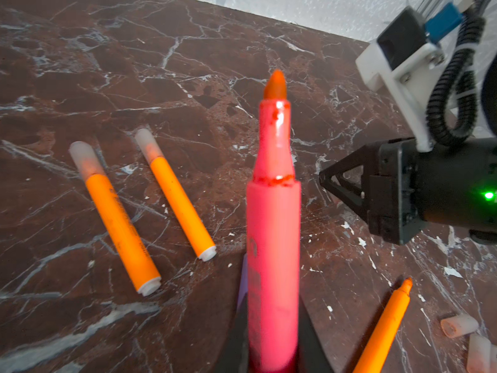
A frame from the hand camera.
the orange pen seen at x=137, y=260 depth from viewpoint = 14.8 centimeters.
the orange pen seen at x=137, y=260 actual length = 13.5 centimeters.
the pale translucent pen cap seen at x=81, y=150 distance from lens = 17.5 centimeters.
